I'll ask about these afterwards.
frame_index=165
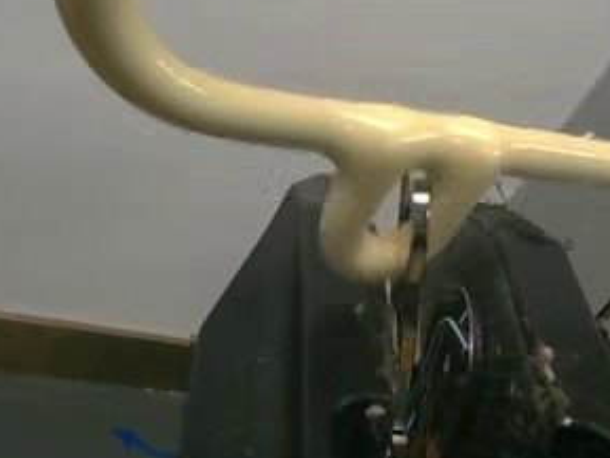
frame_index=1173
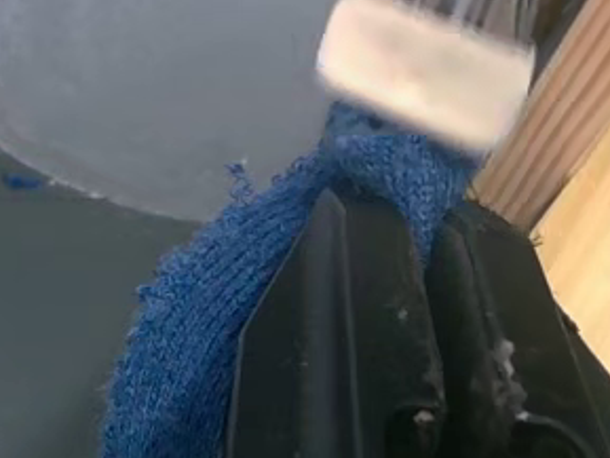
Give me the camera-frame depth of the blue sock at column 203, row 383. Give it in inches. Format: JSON {"answer_in": 3.5}
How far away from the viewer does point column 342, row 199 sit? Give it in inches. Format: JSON {"answer_in": 3.4}
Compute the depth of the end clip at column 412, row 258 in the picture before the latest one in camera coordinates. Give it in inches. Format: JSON {"answer_in": 3.1}
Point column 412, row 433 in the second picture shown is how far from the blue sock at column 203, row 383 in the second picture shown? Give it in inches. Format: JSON {"answer_in": 1.2}
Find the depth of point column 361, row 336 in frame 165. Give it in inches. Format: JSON {"answer_in": 2.7}
